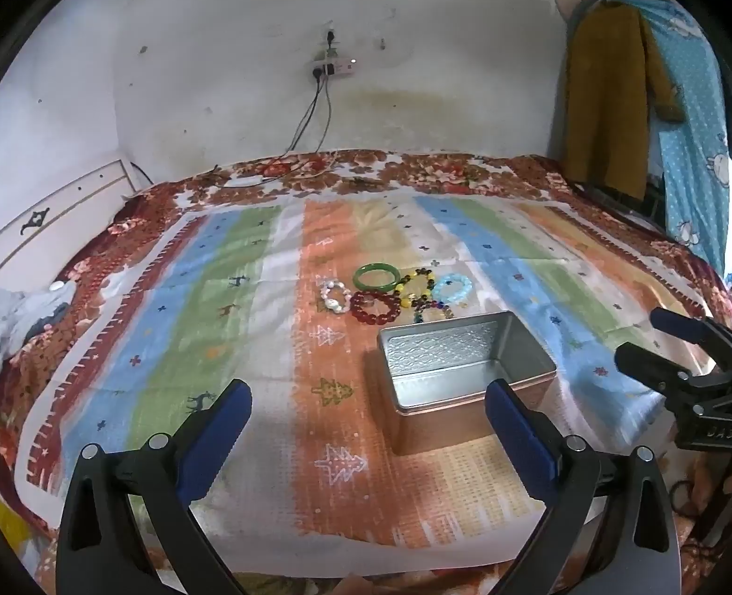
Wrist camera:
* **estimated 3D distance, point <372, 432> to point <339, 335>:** 13.6 cm
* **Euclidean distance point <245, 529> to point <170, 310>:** 35.6 cm
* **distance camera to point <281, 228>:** 62.4 cm
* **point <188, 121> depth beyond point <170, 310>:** 47.8 cm
